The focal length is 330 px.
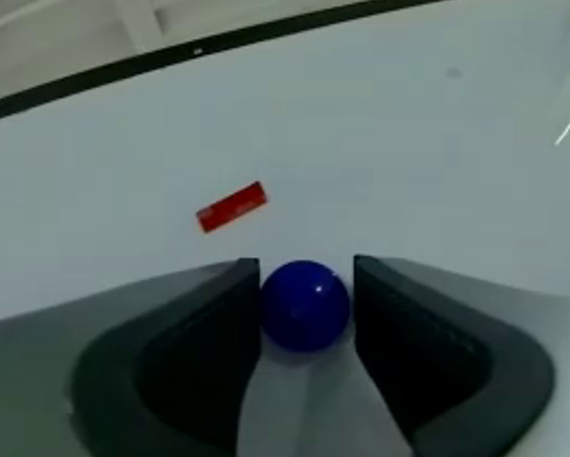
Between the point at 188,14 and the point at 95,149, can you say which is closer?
the point at 95,149

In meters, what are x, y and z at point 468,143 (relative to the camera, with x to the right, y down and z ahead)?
(0.079, -0.032, 0.127)

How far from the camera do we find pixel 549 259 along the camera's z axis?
0.12 metres

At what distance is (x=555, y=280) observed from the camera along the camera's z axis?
0.378 ft

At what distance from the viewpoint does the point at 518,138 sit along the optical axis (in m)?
0.13

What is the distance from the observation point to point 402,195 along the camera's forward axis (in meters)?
0.12

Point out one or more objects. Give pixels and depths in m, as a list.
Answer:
- blue magnet [306, 305]: 0.107 m

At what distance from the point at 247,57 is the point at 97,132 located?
0.09 m

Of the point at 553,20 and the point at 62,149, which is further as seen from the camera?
the point at 553,20

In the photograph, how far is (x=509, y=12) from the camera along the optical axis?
17.6 cm

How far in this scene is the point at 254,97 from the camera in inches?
5.92

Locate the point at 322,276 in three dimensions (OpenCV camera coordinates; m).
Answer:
(0.012, 0.016, 0.110)

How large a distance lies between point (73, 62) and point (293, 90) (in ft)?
4.93

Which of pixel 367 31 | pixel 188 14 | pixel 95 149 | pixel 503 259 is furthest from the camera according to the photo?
pixel 188 14

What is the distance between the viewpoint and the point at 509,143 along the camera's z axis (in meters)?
0.13

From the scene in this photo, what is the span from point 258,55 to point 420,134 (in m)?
0.10

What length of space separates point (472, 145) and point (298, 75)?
0.09m

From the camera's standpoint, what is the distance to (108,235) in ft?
0.45
